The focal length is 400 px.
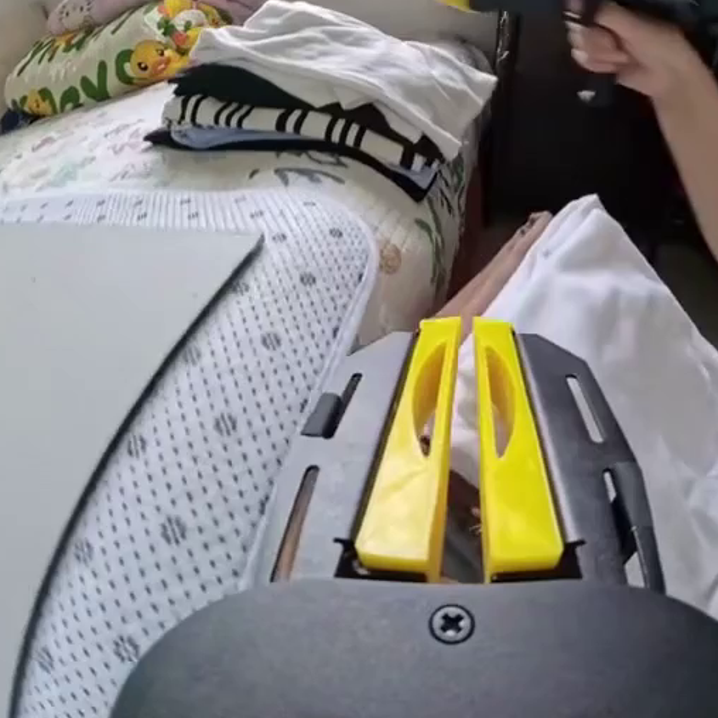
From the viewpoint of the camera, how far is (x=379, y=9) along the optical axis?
61.65 inches

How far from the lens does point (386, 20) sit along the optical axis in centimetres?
159.7

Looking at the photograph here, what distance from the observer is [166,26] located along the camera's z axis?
1320 millimetres

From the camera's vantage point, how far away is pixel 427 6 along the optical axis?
4.826 feet
